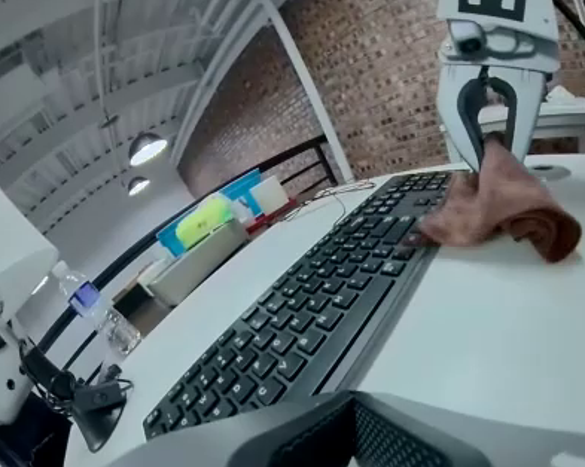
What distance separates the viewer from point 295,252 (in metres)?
0.322

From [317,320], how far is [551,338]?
0.136 metres

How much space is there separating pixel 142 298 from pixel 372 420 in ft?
2.964

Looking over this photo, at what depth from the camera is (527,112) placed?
118 mm

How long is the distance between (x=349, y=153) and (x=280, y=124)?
1015 mm

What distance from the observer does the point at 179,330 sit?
0.308m

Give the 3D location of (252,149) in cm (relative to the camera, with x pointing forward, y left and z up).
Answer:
(345.8, 61.9, 125.8)

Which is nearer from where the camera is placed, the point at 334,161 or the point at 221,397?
the point at 221,397

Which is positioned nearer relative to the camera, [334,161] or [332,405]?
[332,405]

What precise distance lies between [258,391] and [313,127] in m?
2.693

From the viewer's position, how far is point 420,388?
7.7 centimetres

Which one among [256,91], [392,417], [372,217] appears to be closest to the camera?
[392,417]

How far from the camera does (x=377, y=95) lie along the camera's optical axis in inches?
69.56

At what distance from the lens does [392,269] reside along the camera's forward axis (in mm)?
145

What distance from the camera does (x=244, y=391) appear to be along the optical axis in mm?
114

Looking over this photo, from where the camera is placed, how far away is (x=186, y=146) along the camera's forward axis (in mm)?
4996

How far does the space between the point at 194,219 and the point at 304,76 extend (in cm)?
219.4

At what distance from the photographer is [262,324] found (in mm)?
165

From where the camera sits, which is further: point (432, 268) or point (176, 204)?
point (176, 204)

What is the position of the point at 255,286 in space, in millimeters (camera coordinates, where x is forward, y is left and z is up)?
(291, 50, -67)

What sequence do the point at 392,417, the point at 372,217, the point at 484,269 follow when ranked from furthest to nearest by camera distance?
the point at 372,217 > the point at 484,269 > the point at 392,417

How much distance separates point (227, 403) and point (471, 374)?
0.450 feet

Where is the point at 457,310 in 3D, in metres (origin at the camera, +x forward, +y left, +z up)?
(0.103, -0.096, -0.043)
